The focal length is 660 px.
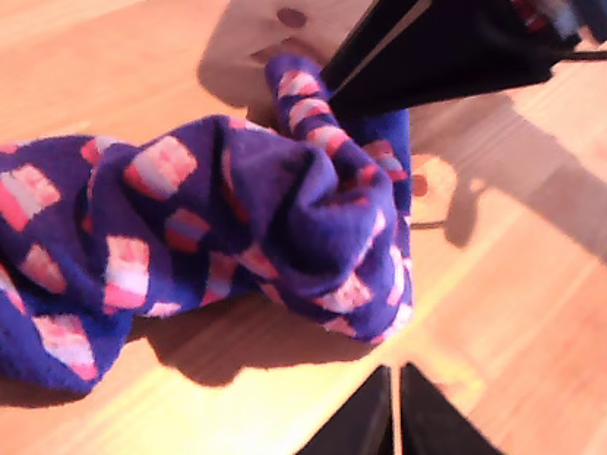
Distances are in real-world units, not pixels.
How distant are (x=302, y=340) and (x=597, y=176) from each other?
0.684 feet

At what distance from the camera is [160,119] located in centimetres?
29.3

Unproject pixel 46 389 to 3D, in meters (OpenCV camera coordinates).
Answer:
(-0.082, 0.052, 0.223)

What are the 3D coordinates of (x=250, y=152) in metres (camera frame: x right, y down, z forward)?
(-0.016, -0.023, 0.205)

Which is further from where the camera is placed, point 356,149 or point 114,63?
point 114,63

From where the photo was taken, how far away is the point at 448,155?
13.14 inches

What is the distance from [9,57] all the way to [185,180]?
0.409 feet

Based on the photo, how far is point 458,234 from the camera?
309mm

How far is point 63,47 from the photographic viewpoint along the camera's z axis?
0.972 ft

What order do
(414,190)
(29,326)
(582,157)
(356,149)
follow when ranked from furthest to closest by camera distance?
(582,157) > (414,190) > (356,149) > (29,326)

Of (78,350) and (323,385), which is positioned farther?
(323,385)

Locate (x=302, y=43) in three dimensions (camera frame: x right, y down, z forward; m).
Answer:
(0.000, -0.095, 0.346)

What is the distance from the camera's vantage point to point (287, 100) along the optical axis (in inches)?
10.86

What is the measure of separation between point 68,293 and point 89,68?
0.12 meters

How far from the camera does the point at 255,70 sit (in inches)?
12.86

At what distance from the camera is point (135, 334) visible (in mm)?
241

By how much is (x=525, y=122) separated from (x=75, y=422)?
10.80 inches

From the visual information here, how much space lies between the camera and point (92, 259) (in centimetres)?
20.7

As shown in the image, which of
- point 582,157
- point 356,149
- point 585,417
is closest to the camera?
point 356,149

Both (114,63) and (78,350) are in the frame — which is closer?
(78,350)

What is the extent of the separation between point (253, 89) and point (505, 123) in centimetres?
14.1

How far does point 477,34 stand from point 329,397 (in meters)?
0.14

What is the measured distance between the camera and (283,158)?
0.21 m
